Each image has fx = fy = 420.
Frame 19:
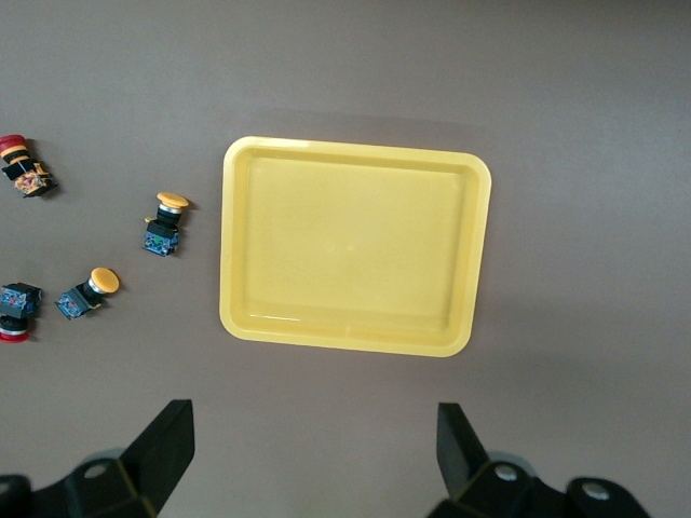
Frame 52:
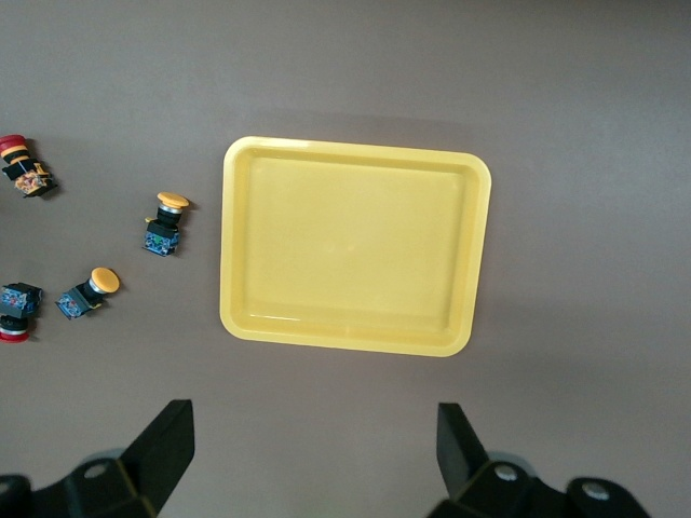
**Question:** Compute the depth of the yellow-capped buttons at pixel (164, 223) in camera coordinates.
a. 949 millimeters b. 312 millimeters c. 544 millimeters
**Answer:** c. 544 millimeters

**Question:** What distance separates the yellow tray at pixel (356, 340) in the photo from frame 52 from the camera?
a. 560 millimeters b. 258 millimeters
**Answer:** a. 560 millimeters

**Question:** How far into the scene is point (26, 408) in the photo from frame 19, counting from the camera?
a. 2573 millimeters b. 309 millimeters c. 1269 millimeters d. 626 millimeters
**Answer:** d. 626 millimeters

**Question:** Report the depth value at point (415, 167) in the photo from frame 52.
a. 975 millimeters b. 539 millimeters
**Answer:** b. 539 millimeters

